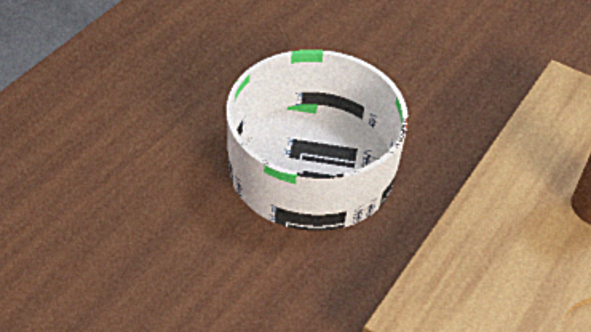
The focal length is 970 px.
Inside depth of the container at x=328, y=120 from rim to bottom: 3.2 centimetres
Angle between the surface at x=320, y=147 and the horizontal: 0 degrees
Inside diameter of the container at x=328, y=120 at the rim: 7.5 centimetres
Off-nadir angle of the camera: 42 degrees
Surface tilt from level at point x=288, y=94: 88 degrees
